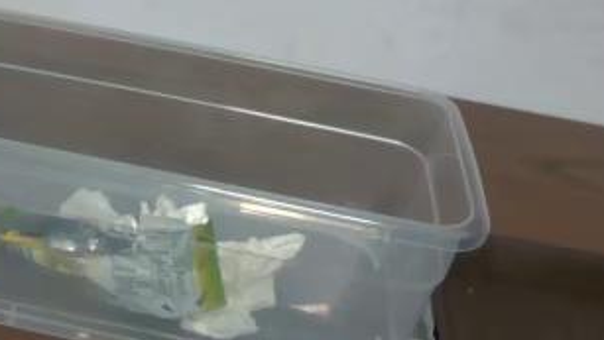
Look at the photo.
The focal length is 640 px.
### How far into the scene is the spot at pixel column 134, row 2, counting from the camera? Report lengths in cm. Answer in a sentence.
The spot at pixel column 134, row 2 is at a depth of 59.9 cm.

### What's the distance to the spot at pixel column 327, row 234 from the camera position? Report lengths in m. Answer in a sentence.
Along the camera's viewing axis, the spot at pixel column 327, row 234 is 0.260 m out.

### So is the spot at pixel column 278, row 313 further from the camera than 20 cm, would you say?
Yes

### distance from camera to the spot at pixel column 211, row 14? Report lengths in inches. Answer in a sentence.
In this image, the depth of the spot at pixel column 211, row 14 is roughly 23.6 in.

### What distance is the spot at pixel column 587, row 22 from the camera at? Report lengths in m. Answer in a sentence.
In camera coordinates, the spot at pixel column 587, row 22 has a depth of 0.581 m.

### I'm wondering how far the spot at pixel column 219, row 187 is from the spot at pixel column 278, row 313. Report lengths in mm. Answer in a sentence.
The real-world distance between the spot at pixel column 278, row 313 and the spot at pixel column 219, row 187 is approximately 79 mm.

